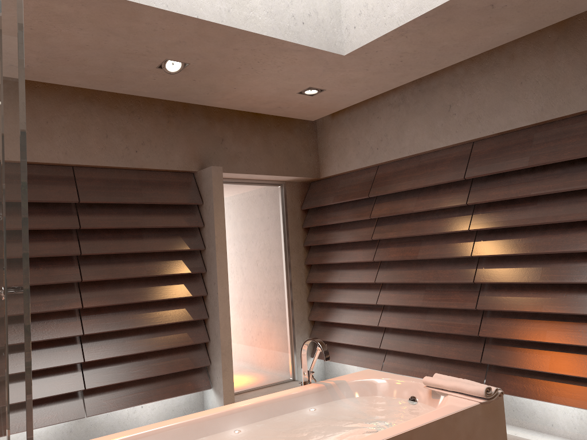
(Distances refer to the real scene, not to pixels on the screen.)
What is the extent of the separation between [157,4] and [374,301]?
9.74ft

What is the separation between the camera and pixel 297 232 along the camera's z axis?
17.1 ft

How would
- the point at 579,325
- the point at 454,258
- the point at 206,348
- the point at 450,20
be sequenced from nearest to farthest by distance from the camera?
the point at 450,20 < the point at 579,325 < the point at 454,258 < the point at 206,348

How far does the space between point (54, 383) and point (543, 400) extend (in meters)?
3.25

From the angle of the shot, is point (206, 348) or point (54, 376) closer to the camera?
point (54, 376)

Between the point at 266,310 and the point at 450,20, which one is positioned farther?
the point at 266,310

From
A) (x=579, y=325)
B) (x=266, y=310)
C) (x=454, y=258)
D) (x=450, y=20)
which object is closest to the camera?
(x=450, y=20)

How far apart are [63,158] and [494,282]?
3.20 m

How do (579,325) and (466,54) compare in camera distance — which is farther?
(466,54)

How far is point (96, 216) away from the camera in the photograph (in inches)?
148

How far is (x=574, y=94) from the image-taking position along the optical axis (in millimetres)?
3169

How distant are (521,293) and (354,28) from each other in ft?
6.80

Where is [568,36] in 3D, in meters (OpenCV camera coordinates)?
(1.73, -1.15, 3.20)

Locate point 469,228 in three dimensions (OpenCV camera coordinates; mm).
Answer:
(1276, 64, 3680)

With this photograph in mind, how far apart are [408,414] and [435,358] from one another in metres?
1.65

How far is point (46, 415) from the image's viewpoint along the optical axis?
3430mm

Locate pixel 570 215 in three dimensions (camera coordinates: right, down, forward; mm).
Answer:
(1706, -30, 3129)

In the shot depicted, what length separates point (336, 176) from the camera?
507 cm

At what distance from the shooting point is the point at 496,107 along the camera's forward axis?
3594mm

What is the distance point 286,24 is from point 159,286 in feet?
7.23

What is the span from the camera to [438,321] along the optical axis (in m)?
3.96

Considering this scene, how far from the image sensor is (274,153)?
483 cm

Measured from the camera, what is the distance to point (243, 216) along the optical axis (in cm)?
489
